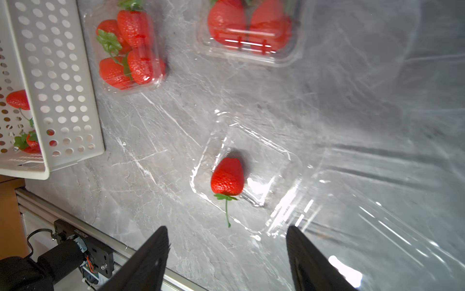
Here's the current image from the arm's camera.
Am I, at my fingertips, closer than 0.07 metres to the strawberry at <226, 21>? No
Vertically, in the tool's frame, how far is it from the tool tip's line to the white perforated basket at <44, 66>? Round it. Use a full sentence. In the eye-in-hand camera, the up/down gap between the gripper's aim and the white perforated basket is 0.08 metres up.
Measure how far the strawberry-filled clamshell at <121, 23> sits above or below the gripper's centerline in the wrist view. Round it. Use a full sentence. In the gripper's own frame, the strawberry-filled clamshell at <121, 23>'s up/down displacement from the approach line is 0.12 metres up.
how much to move the arm left or right and up or down so it lines up with the container at <249, 30>
Round it. Use a full sentence. Lining the jaws up with the container at <249, 30> requires a translation of 0.02 metres right and 0.11 metres up.
Teleop check — nudging the hand 0.08 metres forward, would it still be short of the white perforated basket? Yes
